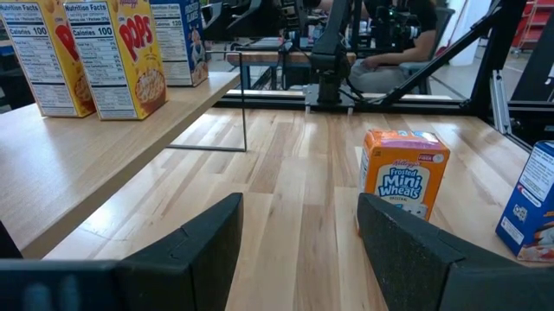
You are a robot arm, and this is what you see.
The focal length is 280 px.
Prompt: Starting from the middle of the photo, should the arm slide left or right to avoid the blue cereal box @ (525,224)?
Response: Left.

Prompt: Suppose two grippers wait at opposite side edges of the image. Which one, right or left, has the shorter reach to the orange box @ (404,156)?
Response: Right.

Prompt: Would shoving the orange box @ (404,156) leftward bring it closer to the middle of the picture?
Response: Yes.

